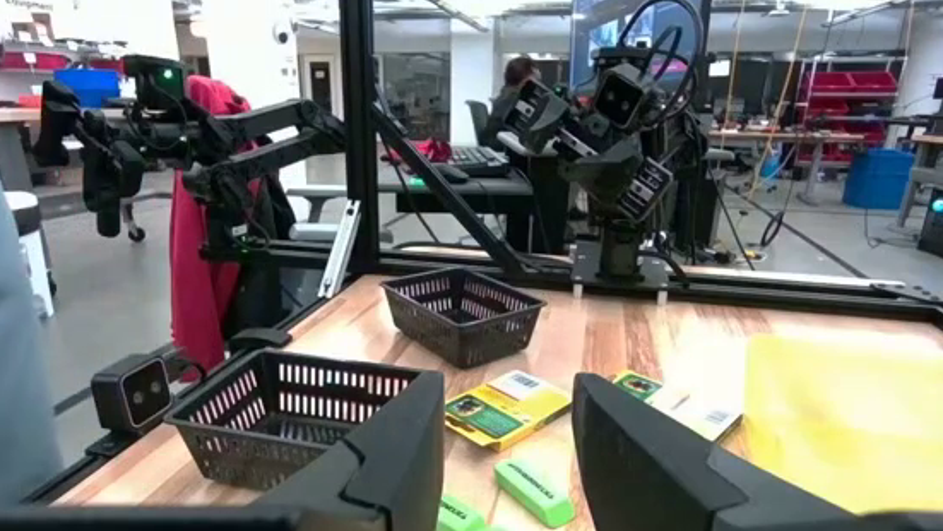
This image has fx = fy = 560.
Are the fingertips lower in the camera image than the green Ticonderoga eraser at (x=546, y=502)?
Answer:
no
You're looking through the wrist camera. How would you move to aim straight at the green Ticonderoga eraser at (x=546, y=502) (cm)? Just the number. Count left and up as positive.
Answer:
(-4.5, -18.2)
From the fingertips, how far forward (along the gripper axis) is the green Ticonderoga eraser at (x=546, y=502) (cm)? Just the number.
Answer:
18.2
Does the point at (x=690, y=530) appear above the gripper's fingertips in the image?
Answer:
no
